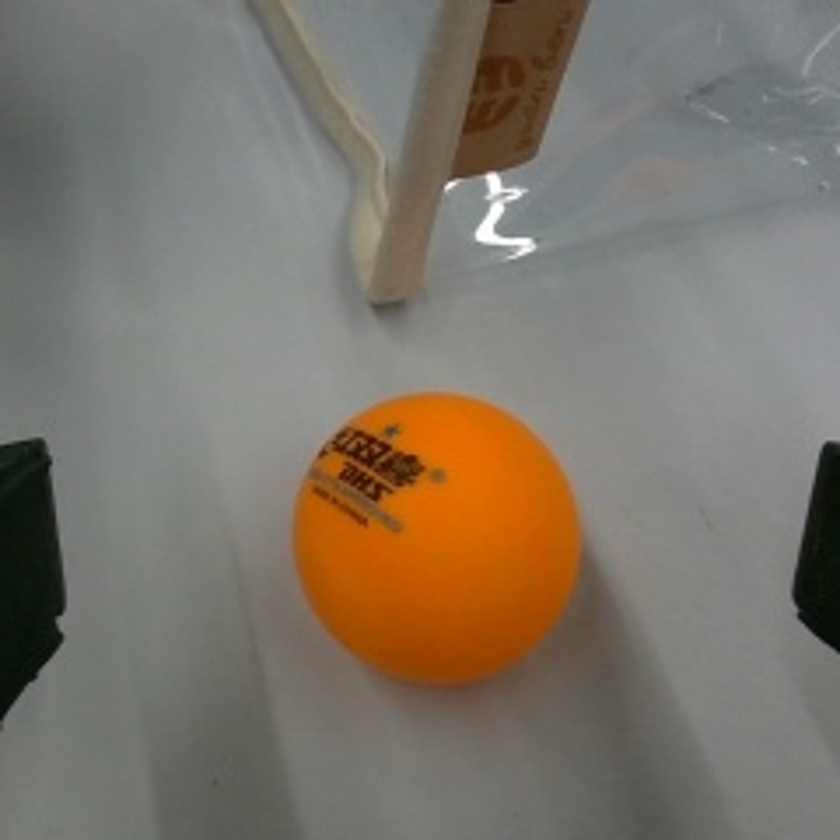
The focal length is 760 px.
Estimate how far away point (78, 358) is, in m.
0.145
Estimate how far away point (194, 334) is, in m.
0.148
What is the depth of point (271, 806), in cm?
11.0
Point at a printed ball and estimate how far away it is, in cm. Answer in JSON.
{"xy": [435, 533], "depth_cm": 9.0}
